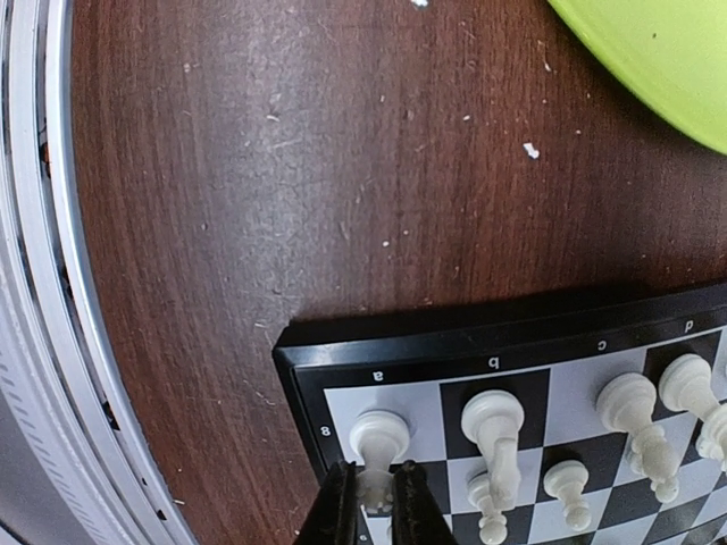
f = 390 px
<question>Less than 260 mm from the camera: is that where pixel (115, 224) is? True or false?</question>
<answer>true</answer>
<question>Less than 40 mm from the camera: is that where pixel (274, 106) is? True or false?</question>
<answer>false</answer>
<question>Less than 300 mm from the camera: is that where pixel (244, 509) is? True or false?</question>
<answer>true</answer>
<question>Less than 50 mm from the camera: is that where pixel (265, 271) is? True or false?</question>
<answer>false</answer>
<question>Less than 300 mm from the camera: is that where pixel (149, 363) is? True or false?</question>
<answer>true</answer>
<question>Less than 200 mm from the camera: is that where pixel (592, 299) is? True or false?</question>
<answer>true</answer>
